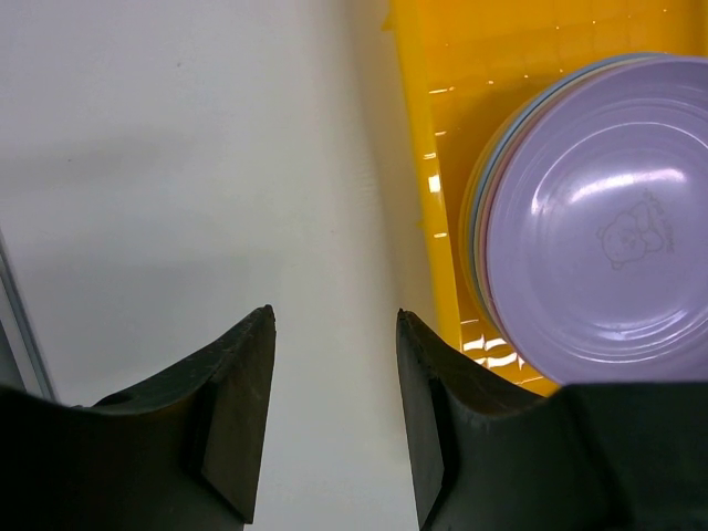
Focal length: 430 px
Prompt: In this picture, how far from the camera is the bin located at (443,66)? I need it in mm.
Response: 282 mm

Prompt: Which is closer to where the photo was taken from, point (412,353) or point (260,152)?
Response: point (412,353)

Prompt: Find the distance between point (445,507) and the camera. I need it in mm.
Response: 79 mm

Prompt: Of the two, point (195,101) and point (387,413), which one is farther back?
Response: point (387,413)

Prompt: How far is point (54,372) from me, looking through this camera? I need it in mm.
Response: 294 mm

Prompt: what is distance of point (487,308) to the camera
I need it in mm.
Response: 257 mm

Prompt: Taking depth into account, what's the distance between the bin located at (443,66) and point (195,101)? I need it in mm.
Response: 161 mm

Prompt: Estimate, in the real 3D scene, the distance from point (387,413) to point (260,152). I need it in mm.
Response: 210 mm

